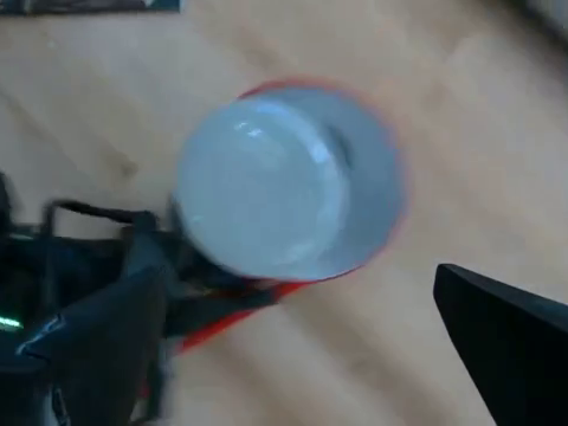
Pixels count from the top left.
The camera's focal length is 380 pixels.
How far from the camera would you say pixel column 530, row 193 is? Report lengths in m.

About 0.337 m from the camera.

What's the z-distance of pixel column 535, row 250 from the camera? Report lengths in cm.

Roughly 33.7 cm from the viewpoint.

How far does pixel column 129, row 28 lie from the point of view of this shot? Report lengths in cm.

36.1 cm.

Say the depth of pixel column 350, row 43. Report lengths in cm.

The camera is 34.6 cm from pixel column 350, row 43.

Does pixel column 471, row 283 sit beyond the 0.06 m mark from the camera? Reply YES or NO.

YES

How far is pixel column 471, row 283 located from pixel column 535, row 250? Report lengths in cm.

About 30.0 cm apart.

